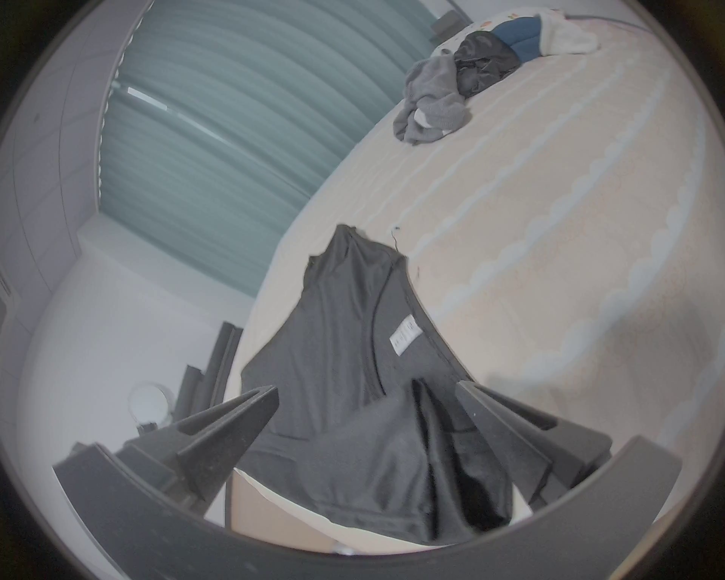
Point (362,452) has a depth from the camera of 13.7 cm.
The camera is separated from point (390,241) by 25.2 cm.
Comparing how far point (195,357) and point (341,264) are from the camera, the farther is point (195,357).
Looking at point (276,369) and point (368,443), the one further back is point (276,369).
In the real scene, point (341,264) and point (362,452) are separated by 26.4 cm, point to point.
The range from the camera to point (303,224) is 90.4 cm.
